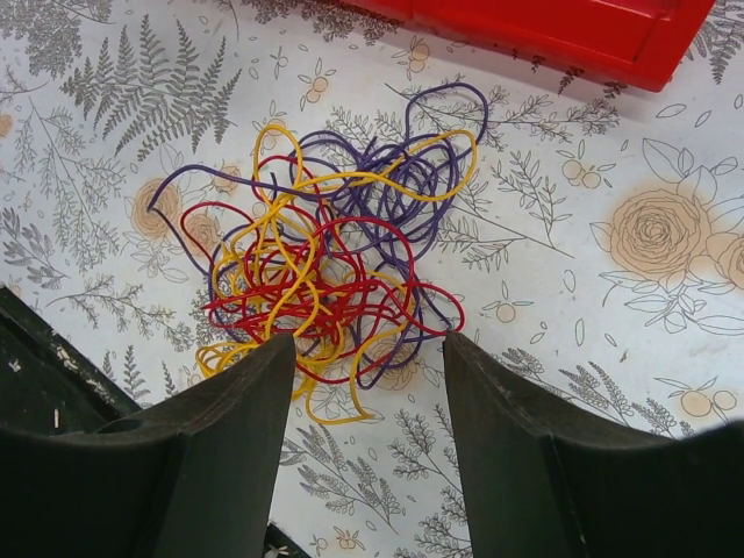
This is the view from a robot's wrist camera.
In the approach direction, what's the distance between the fingertips and the red tray at (631,41), in meters?
0.112 m

How far across, left or right, is the red tray at (631,41) from the jaws, in meters?
right 0.106 m

